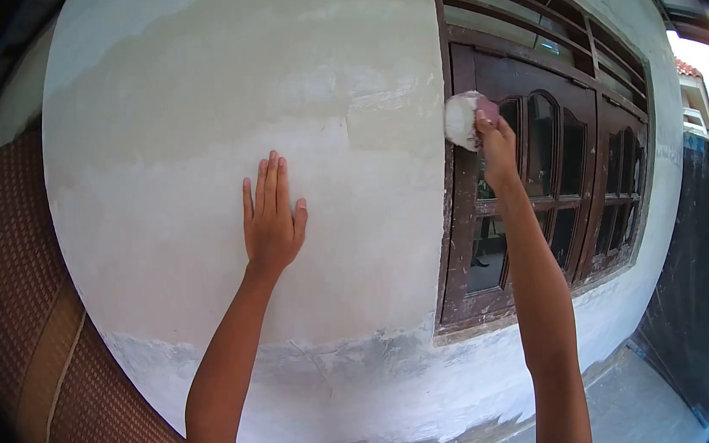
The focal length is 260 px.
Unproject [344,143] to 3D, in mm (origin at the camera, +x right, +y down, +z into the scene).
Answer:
(-15, -116, 380)

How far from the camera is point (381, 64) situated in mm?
347

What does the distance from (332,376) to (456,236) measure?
0.42 meters

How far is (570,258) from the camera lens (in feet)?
1.91

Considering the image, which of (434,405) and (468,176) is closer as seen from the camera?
(468,176)

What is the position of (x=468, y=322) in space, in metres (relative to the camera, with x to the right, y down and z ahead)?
(0.283, 0.250, 0.574)

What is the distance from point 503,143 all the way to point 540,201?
0.29 m

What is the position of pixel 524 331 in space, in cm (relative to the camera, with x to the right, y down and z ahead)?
(22.1, 14.2, 26.7)

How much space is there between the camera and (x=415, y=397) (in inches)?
23.72

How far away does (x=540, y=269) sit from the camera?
26.1 cm

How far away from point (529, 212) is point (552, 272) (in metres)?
0.09

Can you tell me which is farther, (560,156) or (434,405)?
(434,405)

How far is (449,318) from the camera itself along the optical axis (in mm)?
557

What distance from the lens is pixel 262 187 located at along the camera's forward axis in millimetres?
369

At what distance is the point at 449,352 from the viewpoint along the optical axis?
0.55m

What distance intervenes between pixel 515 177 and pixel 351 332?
1.336ft

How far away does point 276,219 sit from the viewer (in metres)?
0.37

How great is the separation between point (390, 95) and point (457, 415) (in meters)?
0.99

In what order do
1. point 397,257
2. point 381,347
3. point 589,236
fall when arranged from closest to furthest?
point 397,257 → point 381,347 → point 589,236

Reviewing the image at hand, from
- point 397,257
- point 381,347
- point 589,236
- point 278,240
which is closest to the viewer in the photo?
point 278,240

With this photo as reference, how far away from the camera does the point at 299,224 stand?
1.269ft

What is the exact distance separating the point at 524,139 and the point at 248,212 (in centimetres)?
55.3
